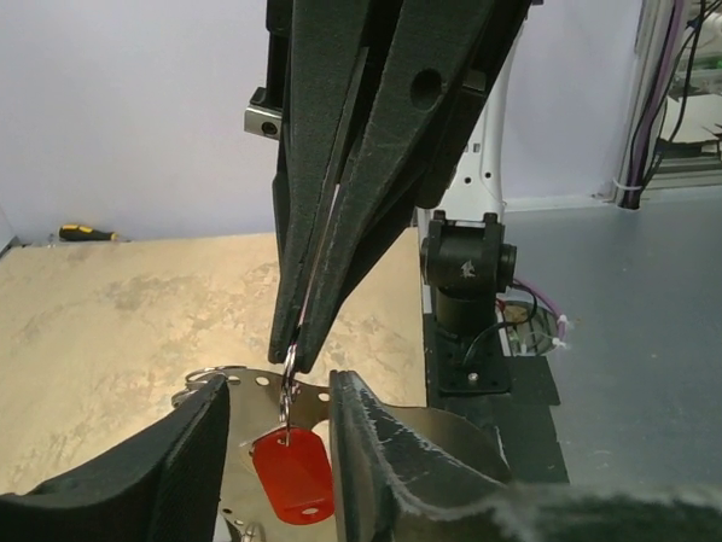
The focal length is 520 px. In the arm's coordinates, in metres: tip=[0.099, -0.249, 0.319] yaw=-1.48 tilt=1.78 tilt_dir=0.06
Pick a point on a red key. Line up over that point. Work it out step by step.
Red key: at (292, 465)
Spot straight below the gripper: (293, 408)
Gap right in the image ~ -0.003 m
Gap up in the image ~ -0.009 m
Image right, in the arm's axes = (cos(yaw), sin(yaw)) = (cos(-1.48), sin(-1.48)) = (0.091, -0.996)
Image up, in the arm's axes = (-sin(yaw), cos(yaw)) = (0.996, 0.091)
Move = gap right * image right + gap up * image up = -0.003 * (0.091, -0.996) + (-0.009) * (0.996, 0.091) = (-0.009, 0.002) m
Target = tip + move = (0.099, -0.249) + (-0.009, 0.002) = (0.090, -0.247) m
Length of the move = sqrt((-0.009)**2 + 0.002**2) = 0.009 m
Lined up to begin with (within 0.02 m)? 0.009 < 0.02, so yes
